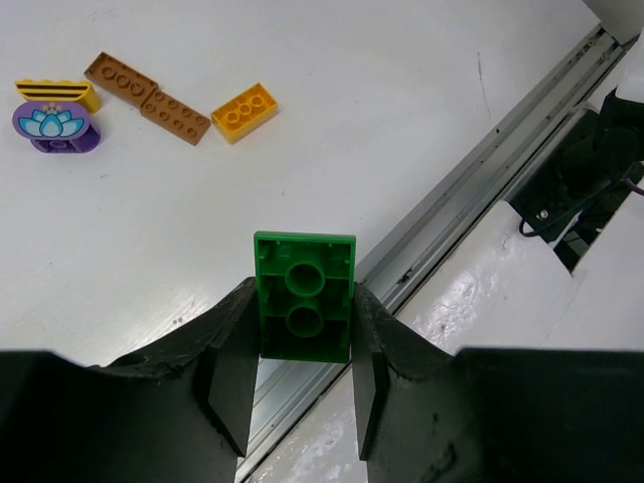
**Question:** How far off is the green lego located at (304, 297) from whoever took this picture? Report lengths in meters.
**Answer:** The depth is 0.129 m.

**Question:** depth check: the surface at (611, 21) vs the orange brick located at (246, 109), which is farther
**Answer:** The surface at (611, 21) is deeper.

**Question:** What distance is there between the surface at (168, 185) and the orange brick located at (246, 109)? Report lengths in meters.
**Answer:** About 0.113 m apart.

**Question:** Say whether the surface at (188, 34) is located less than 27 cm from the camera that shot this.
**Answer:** No

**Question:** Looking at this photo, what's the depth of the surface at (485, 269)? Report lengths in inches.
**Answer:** Roughly 17.7 in.

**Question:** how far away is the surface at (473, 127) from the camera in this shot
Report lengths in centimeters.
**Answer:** That's 49.2 cm.

